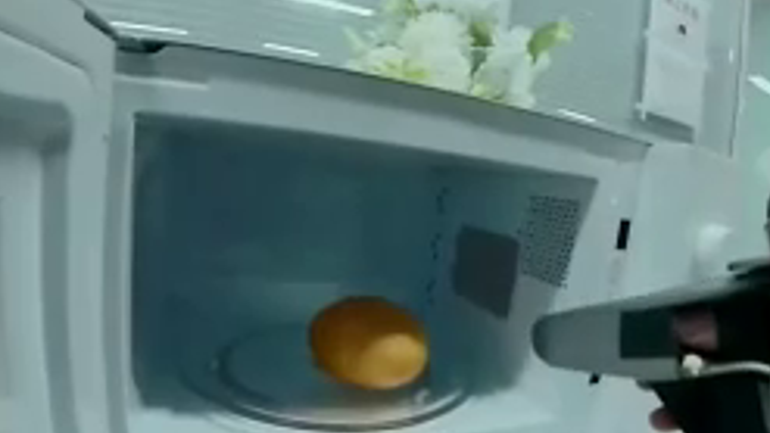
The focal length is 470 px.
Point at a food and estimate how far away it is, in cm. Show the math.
Pixel: (369, 344)
Edge pixels: (310, 342), (425, 342)
Size in pixels = 425 − 310 = 115 px
Physical size ≈ 8.1 cm
Distance = focal length × physical size ÷ size in pixels = 470 × 8.1 ÷ 115 = 33.1 cm
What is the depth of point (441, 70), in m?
0.321
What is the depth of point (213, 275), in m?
0.471
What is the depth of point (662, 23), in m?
1.241
